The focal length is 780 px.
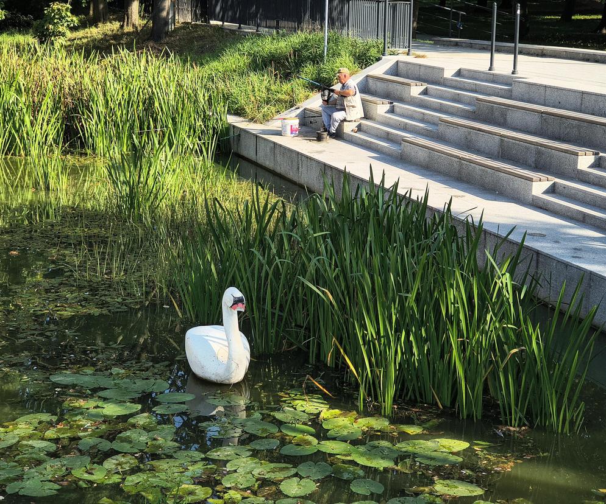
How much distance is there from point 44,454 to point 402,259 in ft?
7.89

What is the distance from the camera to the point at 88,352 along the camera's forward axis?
547 centimetres

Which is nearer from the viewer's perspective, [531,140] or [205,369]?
[205,369]

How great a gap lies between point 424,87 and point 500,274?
9.92m

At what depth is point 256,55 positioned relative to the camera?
17.6 meters

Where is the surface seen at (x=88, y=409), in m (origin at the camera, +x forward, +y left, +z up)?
(4.58, 1.26, -0.93)

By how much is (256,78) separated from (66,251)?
8909mm

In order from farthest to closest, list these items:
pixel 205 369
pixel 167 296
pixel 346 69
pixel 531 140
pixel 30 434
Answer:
pixel 346 69 → pixel 531 140 → pixel 167 296 → pixel 205 369 → pixel 30 434

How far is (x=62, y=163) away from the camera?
10.5m

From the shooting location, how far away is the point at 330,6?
61.5 ft

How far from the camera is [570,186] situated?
857 centimetres

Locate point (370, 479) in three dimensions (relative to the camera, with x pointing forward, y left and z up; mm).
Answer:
(3885, -339, -1139)

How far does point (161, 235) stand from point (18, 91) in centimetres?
480

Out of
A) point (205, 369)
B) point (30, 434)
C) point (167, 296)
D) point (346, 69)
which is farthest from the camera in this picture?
point (346, 69)

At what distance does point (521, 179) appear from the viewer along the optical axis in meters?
8.80

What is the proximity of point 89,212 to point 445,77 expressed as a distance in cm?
735

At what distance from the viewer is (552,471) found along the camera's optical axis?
409 cm

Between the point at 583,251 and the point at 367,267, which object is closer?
the point at 367,267

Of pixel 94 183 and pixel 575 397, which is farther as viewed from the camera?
pixel 94 183

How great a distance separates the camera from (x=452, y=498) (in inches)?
147

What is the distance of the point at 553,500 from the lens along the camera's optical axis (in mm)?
3814

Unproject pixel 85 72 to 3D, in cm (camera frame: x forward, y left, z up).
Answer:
(1251, 349, 288)

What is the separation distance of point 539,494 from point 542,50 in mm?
15251
